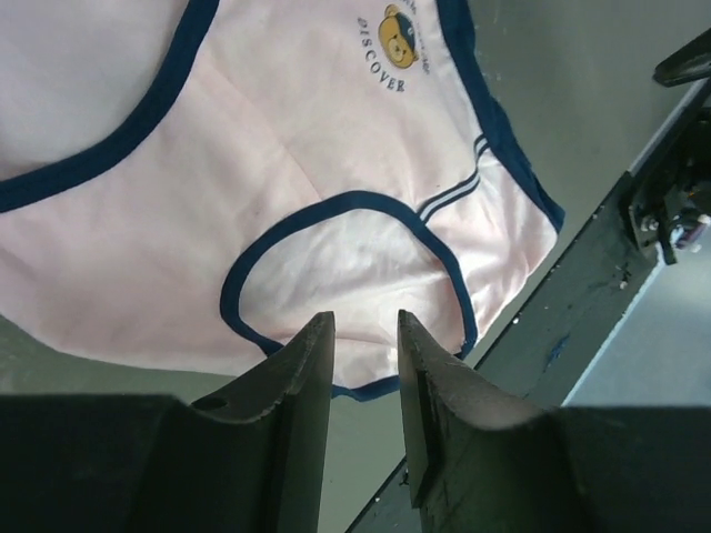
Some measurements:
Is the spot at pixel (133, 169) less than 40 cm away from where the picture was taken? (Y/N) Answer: Y.
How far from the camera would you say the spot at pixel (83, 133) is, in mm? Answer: The camera is 136 mm from the spot at pixel (83, 133).
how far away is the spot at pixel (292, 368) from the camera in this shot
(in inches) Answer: Somewhere near 4 in.
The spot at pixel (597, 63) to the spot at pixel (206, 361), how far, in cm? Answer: Looks like 29 cm.
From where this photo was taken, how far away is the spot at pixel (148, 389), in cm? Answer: That's 17 cm.
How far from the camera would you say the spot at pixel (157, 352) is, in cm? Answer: Depth: 17 cm.
